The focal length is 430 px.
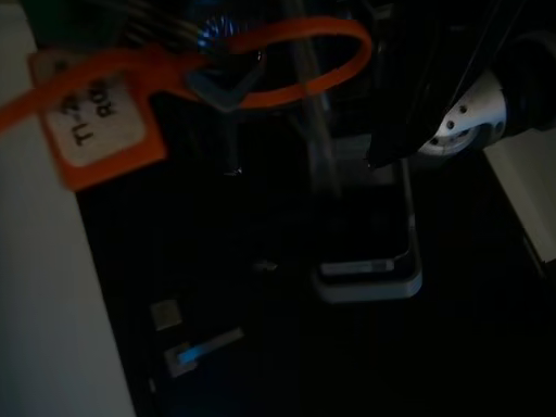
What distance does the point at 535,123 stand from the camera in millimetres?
297

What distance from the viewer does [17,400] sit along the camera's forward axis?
2.540ft

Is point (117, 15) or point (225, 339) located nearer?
point (117, 15)

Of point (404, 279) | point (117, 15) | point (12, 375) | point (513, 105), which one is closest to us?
point (117, 15)

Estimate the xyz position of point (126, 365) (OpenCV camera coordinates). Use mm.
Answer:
(-292, 303, 816)

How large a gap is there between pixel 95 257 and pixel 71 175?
0.863 meters

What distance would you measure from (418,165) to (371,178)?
0.107 m

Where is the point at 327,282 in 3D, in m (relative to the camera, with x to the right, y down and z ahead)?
(0.023, 0.034, 0.199)

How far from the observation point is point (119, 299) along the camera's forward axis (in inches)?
33.63

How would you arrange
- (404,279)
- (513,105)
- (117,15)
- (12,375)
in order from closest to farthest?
(117,15)
(404,279)
(513,105)
(12,375)

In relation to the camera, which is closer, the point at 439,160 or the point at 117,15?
the point at 117,15

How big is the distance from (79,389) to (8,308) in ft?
0.684

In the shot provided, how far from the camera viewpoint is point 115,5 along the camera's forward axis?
0.324 feet

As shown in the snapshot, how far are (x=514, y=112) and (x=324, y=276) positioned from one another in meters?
0.183

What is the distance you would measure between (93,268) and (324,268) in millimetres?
779

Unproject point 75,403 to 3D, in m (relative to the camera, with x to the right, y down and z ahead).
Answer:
(-0.379, 0.365, 0.786)

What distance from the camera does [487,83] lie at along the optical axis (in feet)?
0.930

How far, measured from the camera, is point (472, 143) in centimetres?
29.1

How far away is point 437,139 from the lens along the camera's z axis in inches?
10.75

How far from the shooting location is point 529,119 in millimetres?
291

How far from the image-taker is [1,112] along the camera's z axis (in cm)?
9.3

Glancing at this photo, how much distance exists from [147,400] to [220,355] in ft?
0.524

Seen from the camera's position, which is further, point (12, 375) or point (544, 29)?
point (12, 375)
